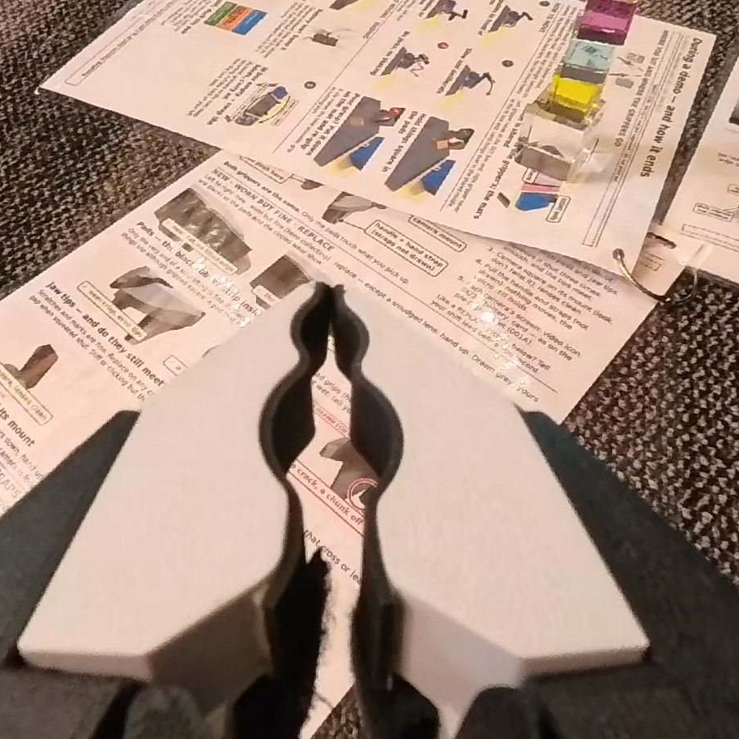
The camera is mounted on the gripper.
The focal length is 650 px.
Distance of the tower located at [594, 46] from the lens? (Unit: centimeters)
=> The tower located at [594, 46] has a depth from the camera of 35.6 centimeters.
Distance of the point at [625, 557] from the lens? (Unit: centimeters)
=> The point at [625, 557] has a depth from the camera of 7.6 centimeters.
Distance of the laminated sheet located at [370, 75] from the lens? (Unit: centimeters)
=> The laminated sheet located at [370, 75] has a depth from the camera of 48.3 centimeters.
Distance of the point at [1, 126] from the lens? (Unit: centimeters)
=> The point at [1, 126] has a depth from the camera of 44.6 centimeters.
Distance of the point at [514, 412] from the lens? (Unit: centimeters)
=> The point at [514, 412] has a depth from the camera of 9.9 centimeters.
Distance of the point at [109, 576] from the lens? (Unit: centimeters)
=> The point at [109, 576] has a depth from the camera of 7.1 centimeters.
